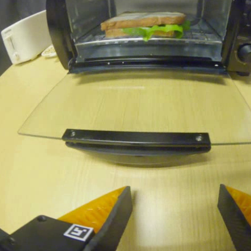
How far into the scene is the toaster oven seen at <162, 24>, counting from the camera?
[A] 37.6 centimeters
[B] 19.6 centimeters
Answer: [B] 19.6 centimeters
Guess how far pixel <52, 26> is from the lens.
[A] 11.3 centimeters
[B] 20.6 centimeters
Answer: [B] 20.6 centimeters
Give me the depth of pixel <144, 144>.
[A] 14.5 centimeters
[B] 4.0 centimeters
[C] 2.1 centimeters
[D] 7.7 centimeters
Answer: [A] 14.5 centimeters
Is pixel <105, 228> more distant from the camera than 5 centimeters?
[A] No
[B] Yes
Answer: [B] Yes
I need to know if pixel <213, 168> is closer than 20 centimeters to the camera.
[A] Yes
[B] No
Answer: [A] Yes
